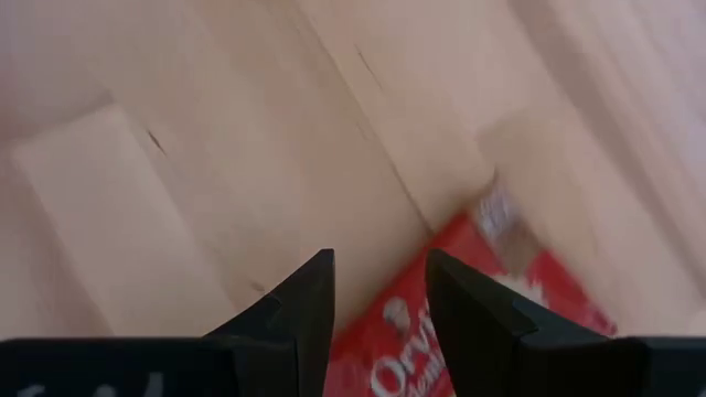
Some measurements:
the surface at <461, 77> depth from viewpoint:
19 cm
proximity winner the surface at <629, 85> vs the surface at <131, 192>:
the surface at <131, 192>
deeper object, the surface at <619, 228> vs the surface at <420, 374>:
the surface at <619, 228>
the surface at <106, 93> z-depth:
15 cm
